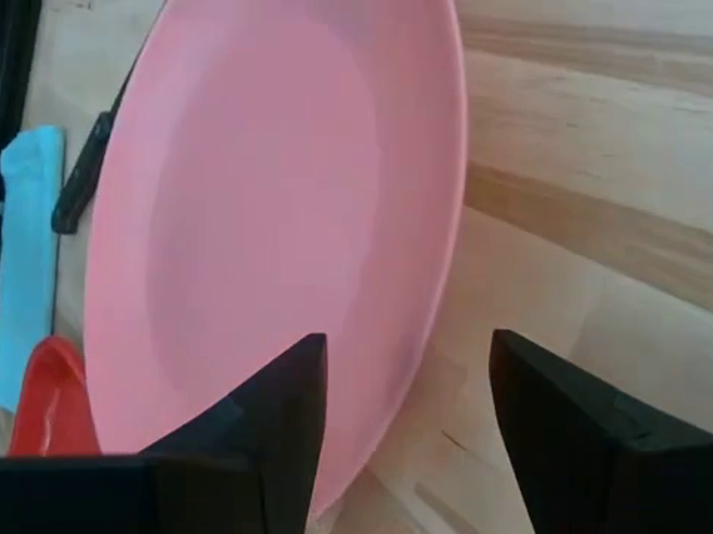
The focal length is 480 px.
Let me know the depth of the spot at pixel (498, 132). In cm, please. Round it.
Approximately 14 centimetres
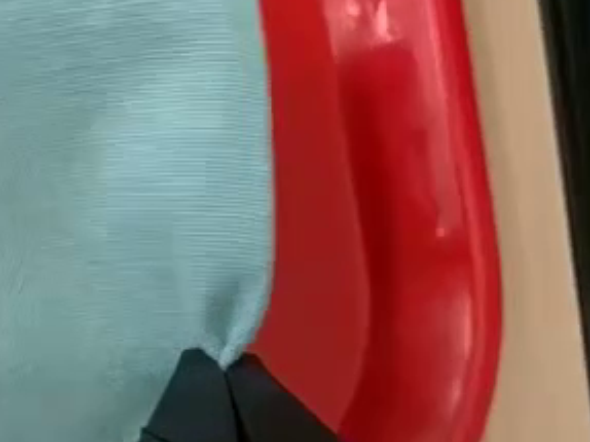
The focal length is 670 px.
Let me know the depth of the spot at pixel (512, 412). In cm, please. Round it.
Approximately 20 centimetres
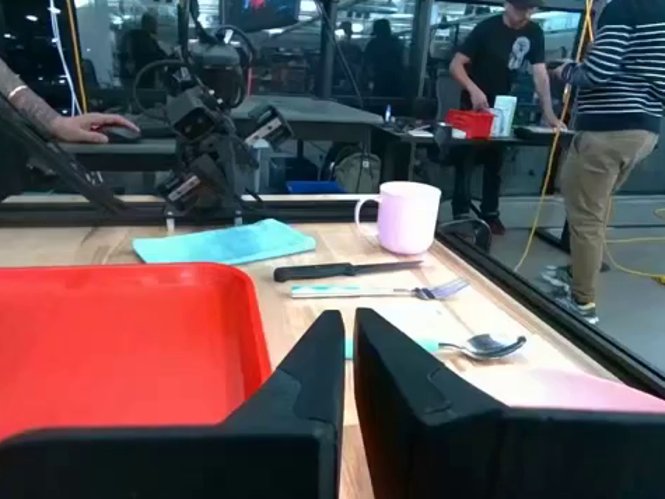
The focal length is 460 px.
Let me know the depth of the spot at pixel (277, 344). In cm, please. Round it.
Approximately 43 centimetres
